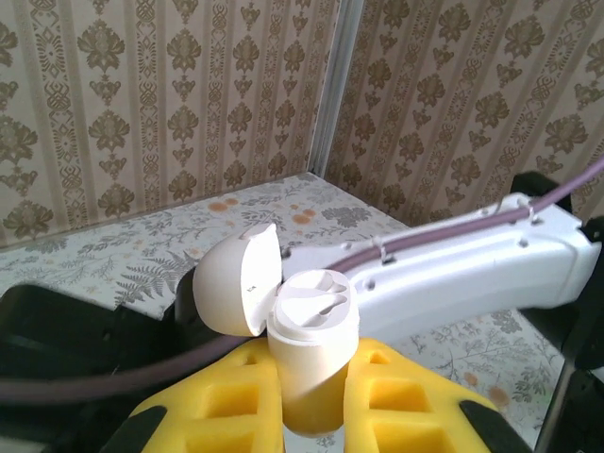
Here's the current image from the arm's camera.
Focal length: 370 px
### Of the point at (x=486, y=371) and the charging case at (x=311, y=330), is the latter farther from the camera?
no

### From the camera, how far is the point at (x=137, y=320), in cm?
21

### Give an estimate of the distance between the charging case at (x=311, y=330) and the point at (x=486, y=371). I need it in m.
0.57

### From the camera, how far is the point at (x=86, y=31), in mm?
541

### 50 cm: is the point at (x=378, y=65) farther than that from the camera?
yes

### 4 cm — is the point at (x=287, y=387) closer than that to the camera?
no

